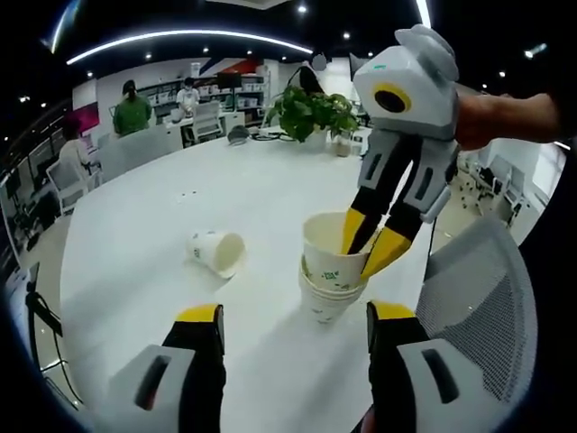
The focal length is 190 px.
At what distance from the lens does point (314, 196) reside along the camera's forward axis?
0.507m

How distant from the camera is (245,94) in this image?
4676mm

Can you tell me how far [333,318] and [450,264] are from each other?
273 mm

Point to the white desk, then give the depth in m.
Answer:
(153, 225), 0.381 m

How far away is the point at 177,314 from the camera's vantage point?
0.219 meters

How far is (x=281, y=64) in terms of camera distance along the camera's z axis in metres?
4.916

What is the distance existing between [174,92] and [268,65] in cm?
313.9

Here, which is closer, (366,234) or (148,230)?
(366,234)

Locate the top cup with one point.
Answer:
(333, 247)

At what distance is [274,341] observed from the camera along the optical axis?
0.208m

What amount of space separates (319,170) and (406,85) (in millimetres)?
586

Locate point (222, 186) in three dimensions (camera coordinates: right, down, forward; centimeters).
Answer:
(-21.3, -9.1, 54.1)

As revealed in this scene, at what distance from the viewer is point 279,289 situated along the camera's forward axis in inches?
10.89

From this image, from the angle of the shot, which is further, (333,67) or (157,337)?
(333,67)

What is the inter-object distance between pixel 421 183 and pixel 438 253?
11.85 inches

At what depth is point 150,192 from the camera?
0.513 meters

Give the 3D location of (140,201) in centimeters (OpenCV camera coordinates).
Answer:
(-49.1, -4.9, 46.7)

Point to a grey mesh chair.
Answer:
[473,298]

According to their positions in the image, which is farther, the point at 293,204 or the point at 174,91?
the point at 174,91

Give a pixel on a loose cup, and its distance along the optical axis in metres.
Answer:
[217,253], 0.257 metres

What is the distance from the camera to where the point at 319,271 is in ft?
0.545
